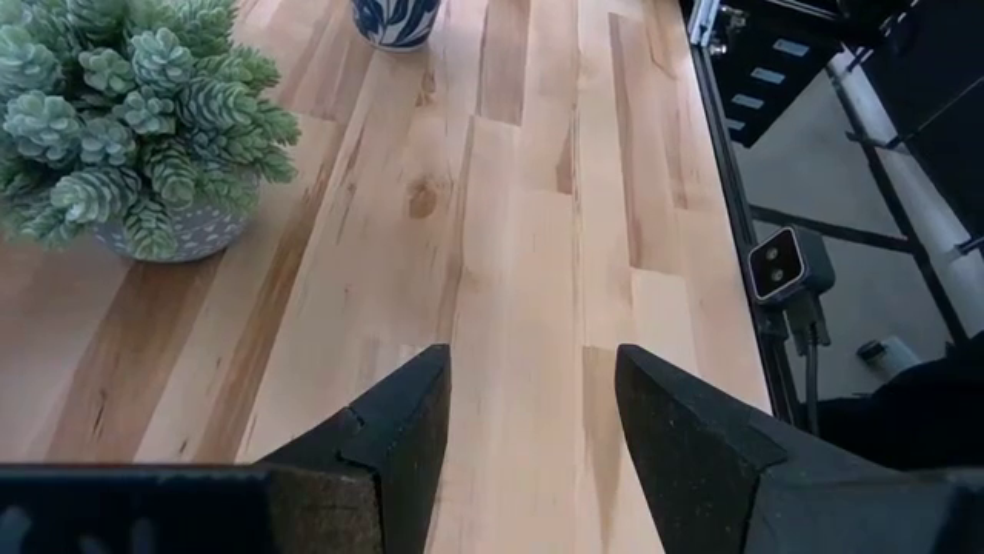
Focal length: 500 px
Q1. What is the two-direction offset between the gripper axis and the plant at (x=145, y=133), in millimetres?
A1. Aligning the claw with the plant at (x=145, y=133) in the gripper frame takes 151 millimetres left and 44 millimetres up.

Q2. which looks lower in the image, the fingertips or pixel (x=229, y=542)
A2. In the image, pixel (x=229, y=542) appears lower than the fingertips.

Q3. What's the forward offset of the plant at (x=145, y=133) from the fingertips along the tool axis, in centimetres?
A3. To be level with the plant at (x=145, y=133), the gripper must still advance 10.9 centimetres.

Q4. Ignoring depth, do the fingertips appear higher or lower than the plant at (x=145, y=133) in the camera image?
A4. In the camera image, the fingertips appear lower than the plant at (x=145, y=133).

